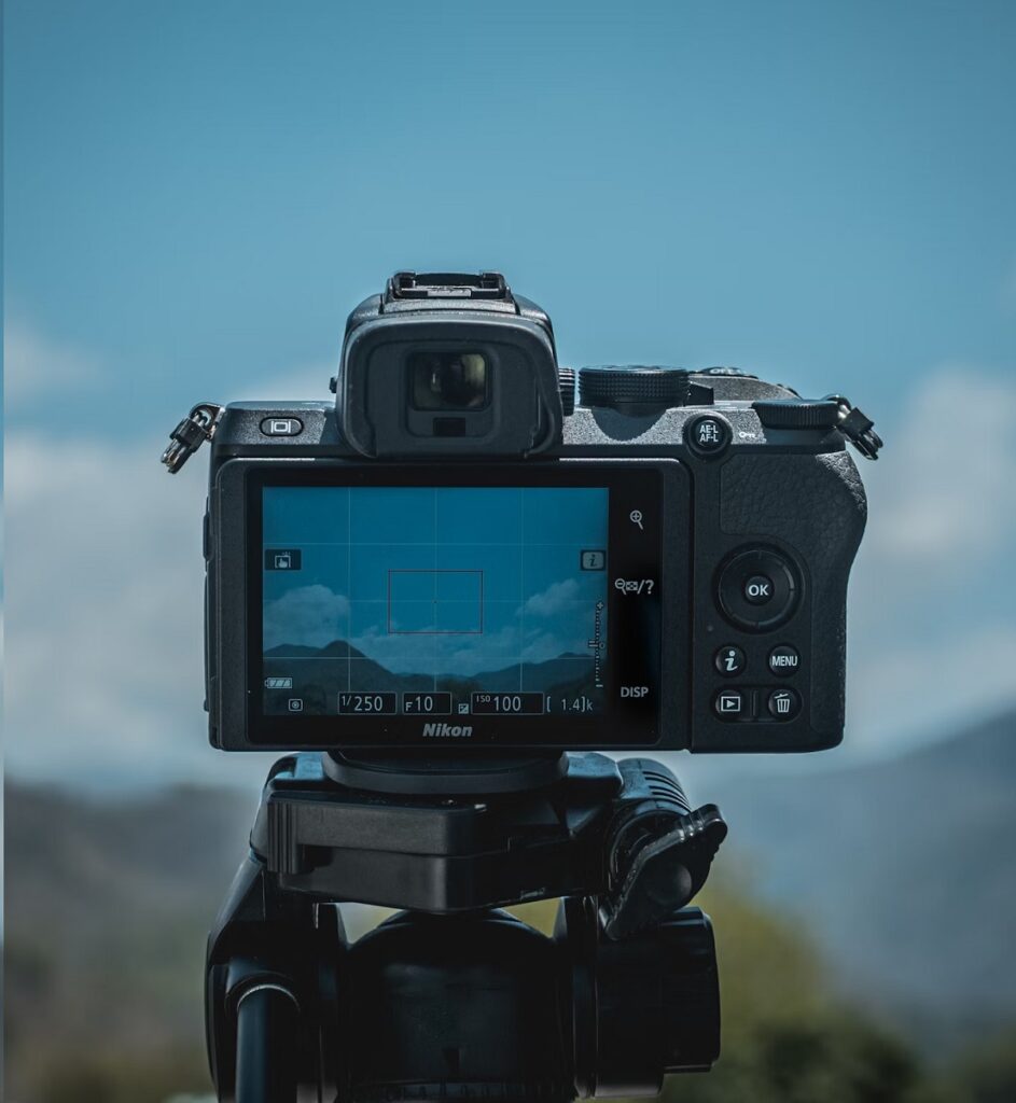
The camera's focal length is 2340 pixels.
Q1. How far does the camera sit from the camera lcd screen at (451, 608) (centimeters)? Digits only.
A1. 45.2

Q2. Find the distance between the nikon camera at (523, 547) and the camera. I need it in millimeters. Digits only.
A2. 450

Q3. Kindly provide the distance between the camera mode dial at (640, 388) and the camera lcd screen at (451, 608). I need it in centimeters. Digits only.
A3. 5.7

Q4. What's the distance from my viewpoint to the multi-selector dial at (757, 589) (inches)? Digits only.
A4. 18.0

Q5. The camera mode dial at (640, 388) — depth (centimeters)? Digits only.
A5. 46.1

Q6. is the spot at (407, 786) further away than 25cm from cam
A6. Yep.

